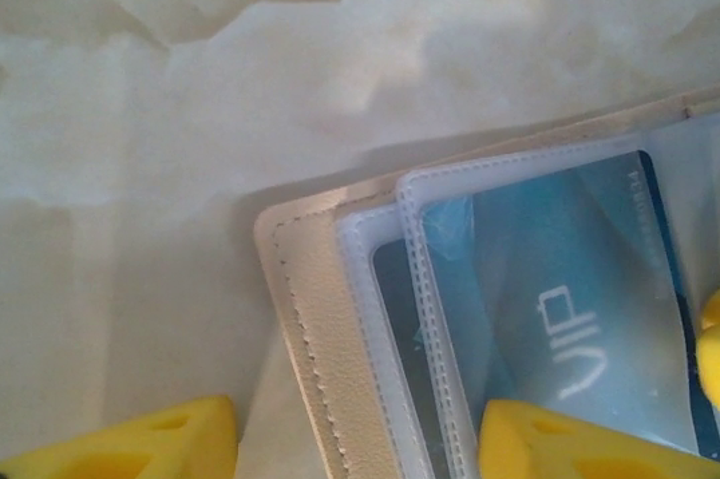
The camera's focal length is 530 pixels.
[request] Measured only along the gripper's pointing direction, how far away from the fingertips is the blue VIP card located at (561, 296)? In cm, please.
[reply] 1.7 cm.
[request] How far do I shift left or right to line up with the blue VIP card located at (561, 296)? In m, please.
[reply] 0.039 m to the right.
